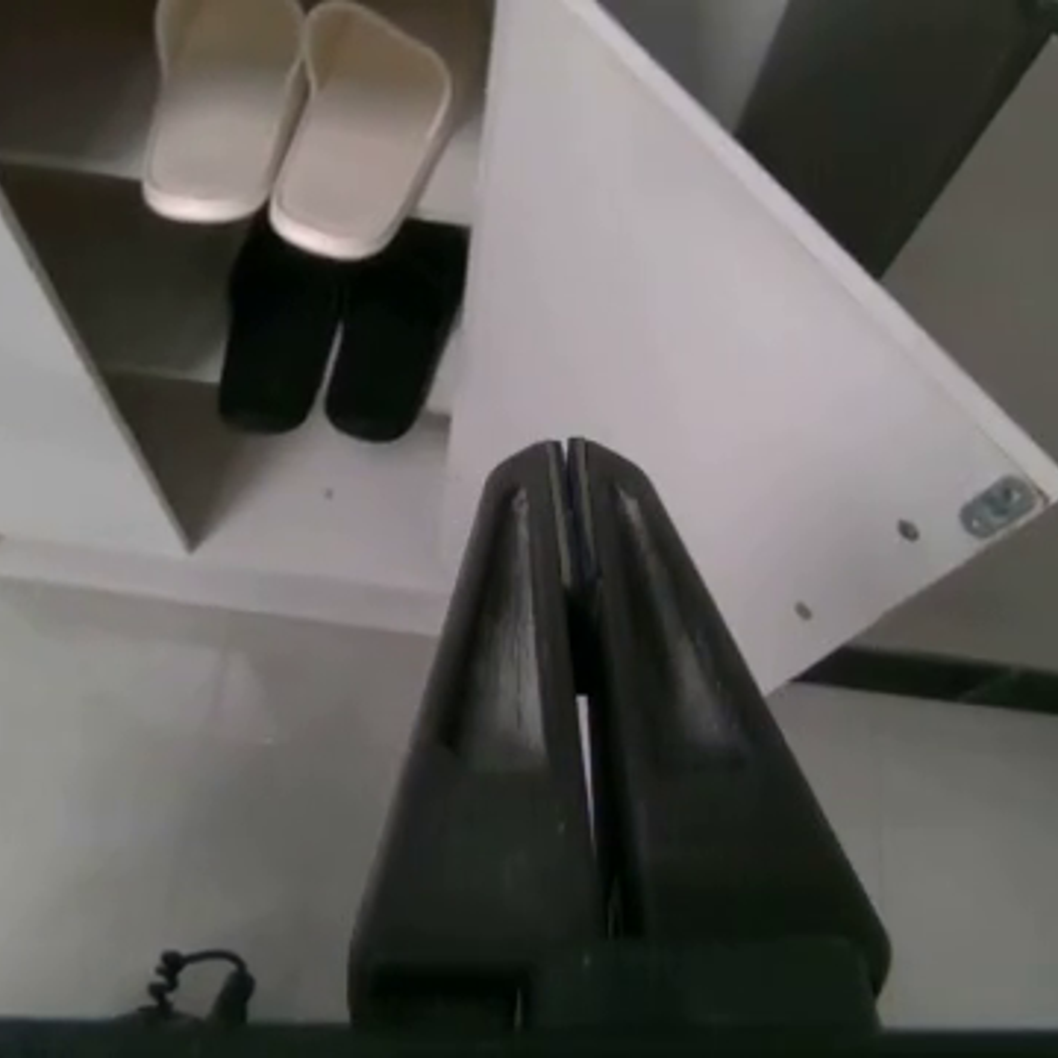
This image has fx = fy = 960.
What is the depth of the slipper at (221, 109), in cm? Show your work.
Actual span ≈ 8.3 cm
Edge pixels: (157, 104), (295, 116)
Span in the image = √((295 − 157)² + (116 − 104)²) = 139 px
Distance = focal length × actual span / span in the image = 960 × 8.3 / 139 = 57.3 cm
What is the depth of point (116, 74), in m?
0.619
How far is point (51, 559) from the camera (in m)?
1.049
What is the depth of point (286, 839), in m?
0.977
